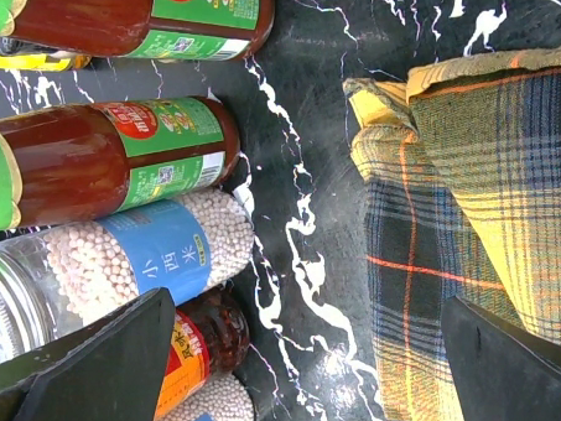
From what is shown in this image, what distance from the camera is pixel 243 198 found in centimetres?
29.6

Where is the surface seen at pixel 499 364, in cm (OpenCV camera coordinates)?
(4.8, 3.3, 10.0)

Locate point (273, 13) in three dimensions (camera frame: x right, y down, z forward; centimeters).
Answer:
(-0.3, -9.9, 25.0)

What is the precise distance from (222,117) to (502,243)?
0.167m

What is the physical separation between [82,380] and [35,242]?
0.138 metres

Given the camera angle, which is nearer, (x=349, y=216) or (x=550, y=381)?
(x=550, y=381)

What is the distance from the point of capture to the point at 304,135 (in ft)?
0.858

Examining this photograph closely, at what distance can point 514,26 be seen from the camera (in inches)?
7.63

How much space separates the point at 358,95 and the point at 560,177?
9.4 cm

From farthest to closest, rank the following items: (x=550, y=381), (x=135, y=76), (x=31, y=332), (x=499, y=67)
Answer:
1. (x=135, y=76)
2. (x=31, y=332)
3. (x=499, y=67)
4. (x=550, y=381)

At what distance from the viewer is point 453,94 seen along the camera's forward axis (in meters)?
0.175

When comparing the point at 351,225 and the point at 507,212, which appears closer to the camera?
the point at 507,212

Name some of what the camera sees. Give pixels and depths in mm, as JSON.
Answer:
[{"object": "bare black marble table", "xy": [316, 237], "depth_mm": 272}]

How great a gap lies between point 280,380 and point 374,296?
12.0cm

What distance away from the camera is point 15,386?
75 mm

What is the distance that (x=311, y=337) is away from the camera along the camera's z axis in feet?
0.954

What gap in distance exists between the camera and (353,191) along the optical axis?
252mm

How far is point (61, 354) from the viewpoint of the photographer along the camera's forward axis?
9.3 centimetres
